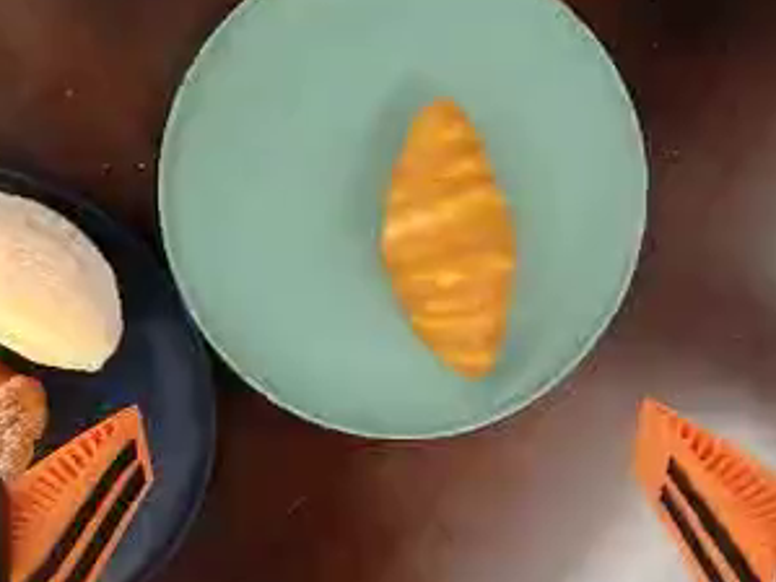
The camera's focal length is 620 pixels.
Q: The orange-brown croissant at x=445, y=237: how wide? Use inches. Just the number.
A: 2.6
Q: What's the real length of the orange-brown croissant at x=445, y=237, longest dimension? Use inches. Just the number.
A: 5.3
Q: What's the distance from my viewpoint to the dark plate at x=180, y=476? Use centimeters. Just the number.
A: 34.0
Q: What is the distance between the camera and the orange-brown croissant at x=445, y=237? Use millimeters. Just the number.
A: 308
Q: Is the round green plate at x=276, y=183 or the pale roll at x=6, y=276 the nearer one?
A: pale roll
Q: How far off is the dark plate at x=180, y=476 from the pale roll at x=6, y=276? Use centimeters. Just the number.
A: 13.8
